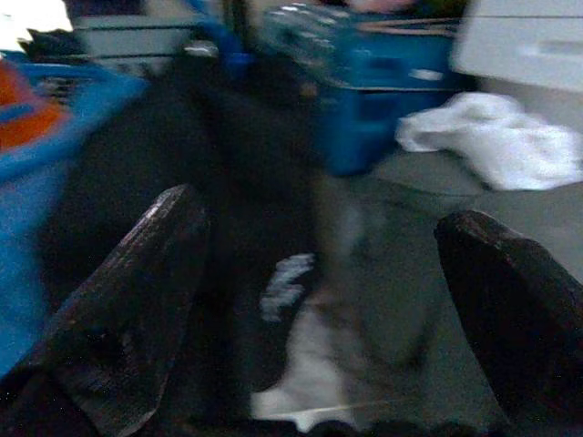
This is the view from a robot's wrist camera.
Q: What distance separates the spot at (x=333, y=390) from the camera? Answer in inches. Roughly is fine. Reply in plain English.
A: Measured from the camera, the spot at (x=333, y=390) is 34 in away.
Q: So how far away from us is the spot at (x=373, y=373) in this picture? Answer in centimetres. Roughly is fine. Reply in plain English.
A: The spot at (x=373, y=373) is at a depth of 90 cm.
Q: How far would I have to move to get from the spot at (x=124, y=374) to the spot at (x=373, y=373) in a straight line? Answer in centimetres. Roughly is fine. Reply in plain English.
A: The spot at (x=373, y=373) lies at a distance from the spot at (x=124, y=374) of about 93 cm.
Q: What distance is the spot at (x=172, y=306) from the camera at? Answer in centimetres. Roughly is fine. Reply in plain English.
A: Along the camera's viewing axis, the spot at (x=172, y=306) is 8 cm out.
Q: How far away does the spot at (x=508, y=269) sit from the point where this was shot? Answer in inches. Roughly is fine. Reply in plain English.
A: The distance from the camera to the spot at (x=508, y=269) is 3 in.
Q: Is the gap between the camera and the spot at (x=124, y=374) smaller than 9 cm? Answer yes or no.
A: Yes.
